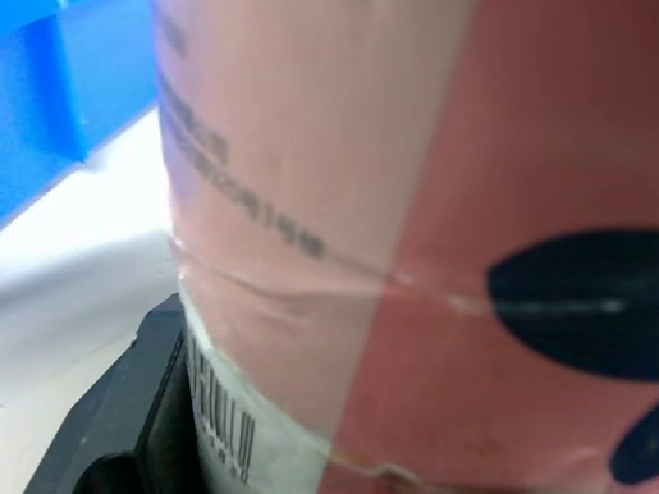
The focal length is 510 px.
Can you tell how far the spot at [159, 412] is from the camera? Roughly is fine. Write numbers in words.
six centimetres
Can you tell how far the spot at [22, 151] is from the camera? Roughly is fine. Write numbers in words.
fourteen centimetres
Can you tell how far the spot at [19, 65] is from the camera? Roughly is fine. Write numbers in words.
thirteen centimetres
